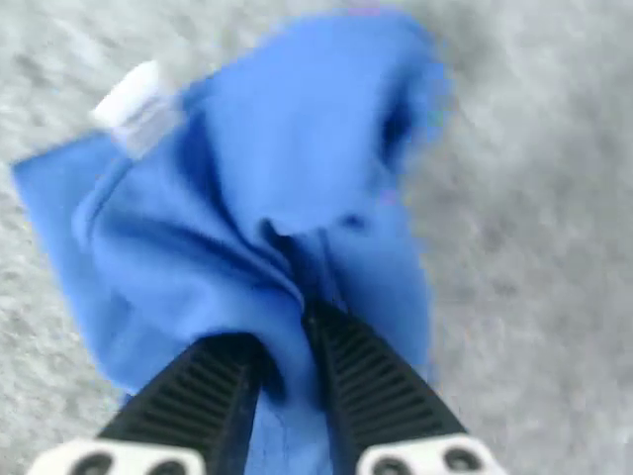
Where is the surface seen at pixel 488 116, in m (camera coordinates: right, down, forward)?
(0.049, -0.037, 0.135)

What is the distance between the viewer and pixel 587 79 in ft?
0.427

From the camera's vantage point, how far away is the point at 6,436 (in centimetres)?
19.8

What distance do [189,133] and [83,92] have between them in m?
0.038

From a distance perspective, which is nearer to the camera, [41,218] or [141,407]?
[141,407]

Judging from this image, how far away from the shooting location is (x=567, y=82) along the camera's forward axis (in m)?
0.131

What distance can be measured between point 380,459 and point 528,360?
0.125m

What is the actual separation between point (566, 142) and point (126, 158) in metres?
0.132

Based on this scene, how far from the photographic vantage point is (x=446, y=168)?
0.142 meters

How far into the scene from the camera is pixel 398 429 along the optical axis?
0.275 feet

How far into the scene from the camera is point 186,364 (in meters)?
0.098

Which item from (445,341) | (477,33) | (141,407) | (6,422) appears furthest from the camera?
(6,422)

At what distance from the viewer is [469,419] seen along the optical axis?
190mm

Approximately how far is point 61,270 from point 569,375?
0.190 m

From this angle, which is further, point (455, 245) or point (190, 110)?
point (455, 245)

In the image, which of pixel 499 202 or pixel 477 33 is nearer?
pixel 477 33

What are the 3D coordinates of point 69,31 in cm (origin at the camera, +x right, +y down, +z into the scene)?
(-7.3, -5.9, 12.7)

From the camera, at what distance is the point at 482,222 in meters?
0.150

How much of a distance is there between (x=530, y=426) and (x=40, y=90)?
22.1 centimetres

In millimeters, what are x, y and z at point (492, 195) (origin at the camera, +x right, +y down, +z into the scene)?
(54, -14, 146)

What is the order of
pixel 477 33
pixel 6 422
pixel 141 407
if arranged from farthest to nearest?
pixel 6 422
pixel 477 33
pixel 141 407

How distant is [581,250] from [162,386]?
0.456 ft

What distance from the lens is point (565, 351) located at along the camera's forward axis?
0.570 ft
